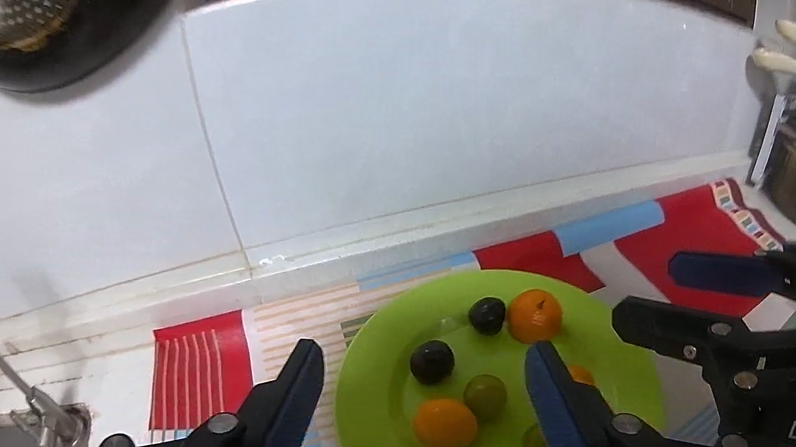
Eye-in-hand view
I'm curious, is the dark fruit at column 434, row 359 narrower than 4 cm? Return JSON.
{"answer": true}
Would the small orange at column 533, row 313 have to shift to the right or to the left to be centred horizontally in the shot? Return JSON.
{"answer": "left"}
